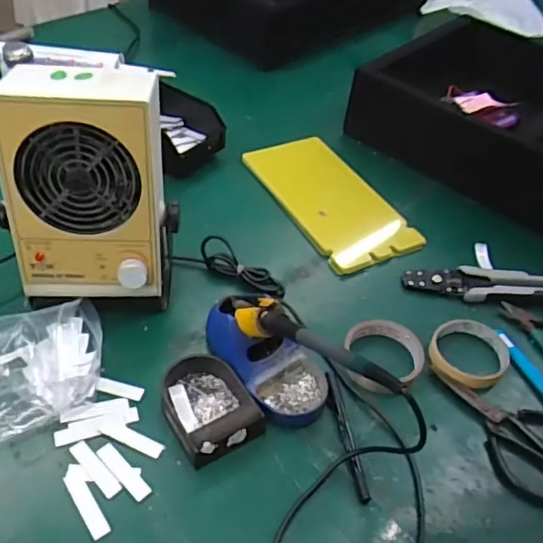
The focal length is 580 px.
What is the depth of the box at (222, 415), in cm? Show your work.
Edge pixels: (180, 359), (231, 451)
Actual span ≈ 10.3 cm
Span in pixels = √((231 - 180)² + (451 - 359)²) = 105 px
Depth = focal length × actual span / span in pixels = 580 × 10.3 / 105 = 56.9 cm
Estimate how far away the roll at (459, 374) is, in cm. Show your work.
Edge pixels: (428, 354), (509, 354)
Actual span ≈ 9.1 cm
Span in pixels = 509 - 428 = 81 px
Depth = focal length × actual span / span in pixels = 580 × 9.1 / 81 = 65.2 cm
